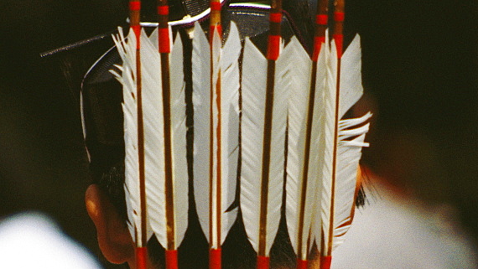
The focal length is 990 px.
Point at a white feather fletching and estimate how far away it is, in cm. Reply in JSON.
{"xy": [205, 123], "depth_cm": 74.9}
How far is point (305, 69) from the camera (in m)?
0.74
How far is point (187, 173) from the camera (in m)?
0.77
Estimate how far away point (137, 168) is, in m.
0.75
